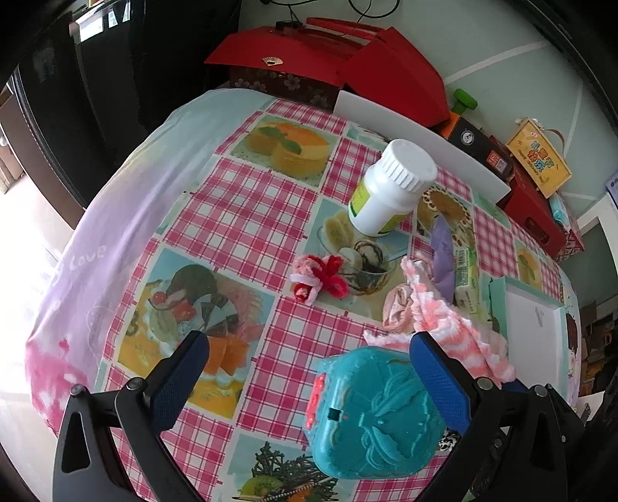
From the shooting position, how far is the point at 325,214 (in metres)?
0.250

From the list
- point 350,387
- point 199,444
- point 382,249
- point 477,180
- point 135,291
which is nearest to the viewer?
point 350,387

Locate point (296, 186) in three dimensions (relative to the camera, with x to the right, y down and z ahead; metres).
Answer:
(-0.012, -0.088, 0.253)

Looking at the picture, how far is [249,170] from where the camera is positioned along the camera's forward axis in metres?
0.247

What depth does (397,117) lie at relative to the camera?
1.116ft

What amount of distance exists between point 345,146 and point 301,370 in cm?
28.5

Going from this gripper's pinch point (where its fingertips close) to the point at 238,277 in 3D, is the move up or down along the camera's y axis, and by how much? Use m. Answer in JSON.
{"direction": "up", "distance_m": 0.024}

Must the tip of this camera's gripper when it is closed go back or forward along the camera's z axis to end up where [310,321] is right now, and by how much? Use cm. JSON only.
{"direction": "forward", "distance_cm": 7.1}

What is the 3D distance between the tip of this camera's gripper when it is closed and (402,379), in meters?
0.061

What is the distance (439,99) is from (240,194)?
0.408 m

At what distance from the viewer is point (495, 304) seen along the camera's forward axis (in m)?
0.240

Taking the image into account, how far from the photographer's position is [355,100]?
1.117 ft

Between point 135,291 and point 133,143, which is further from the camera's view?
point 133,143

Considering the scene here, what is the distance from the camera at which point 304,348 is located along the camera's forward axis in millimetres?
192

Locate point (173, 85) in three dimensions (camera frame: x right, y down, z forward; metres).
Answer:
(-0.299, -0.401, 0.348)

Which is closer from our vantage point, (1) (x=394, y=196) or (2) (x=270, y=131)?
(1) (x=394, y=196)

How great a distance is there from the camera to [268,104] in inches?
12.21

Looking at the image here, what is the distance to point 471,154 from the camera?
1.110 ft

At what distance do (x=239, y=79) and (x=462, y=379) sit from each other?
2.226 feet

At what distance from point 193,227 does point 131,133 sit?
1.865 ft

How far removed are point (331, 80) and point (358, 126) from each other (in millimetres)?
121

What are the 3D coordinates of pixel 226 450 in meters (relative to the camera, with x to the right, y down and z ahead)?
(-0.067, 0.152, 0.142)

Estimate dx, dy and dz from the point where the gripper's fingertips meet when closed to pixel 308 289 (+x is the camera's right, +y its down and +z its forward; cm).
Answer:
(0.1, -1.5, 6.2)

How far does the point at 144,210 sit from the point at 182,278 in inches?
3.63

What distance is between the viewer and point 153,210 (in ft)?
0.658

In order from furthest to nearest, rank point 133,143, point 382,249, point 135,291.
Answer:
point 133,143
point 382,249
point 135,291

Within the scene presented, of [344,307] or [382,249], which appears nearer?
[344,307]
